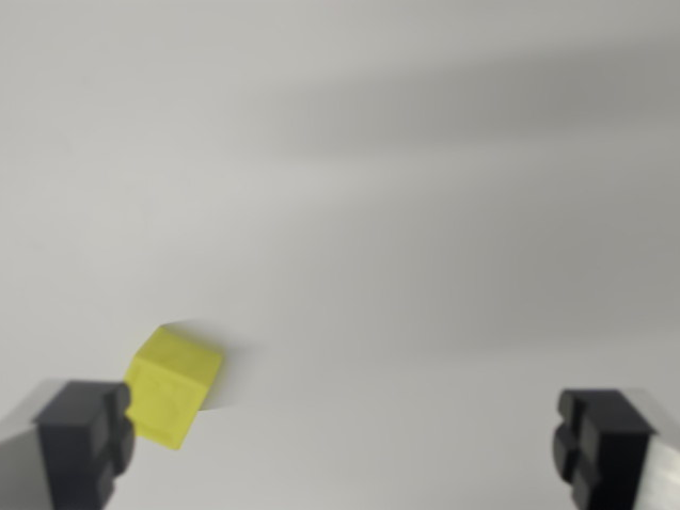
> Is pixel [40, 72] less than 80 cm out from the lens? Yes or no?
yes
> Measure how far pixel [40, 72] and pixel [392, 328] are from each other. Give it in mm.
306 mm
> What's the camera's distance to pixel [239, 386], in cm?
43 cm
